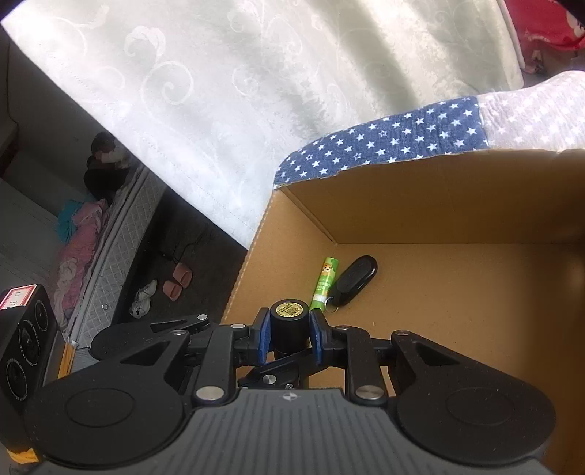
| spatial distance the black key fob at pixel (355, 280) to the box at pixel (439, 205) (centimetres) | 11 |
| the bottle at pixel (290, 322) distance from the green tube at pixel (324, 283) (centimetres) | 17 |
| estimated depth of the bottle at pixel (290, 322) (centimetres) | 12 |
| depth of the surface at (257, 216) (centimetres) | 45 |
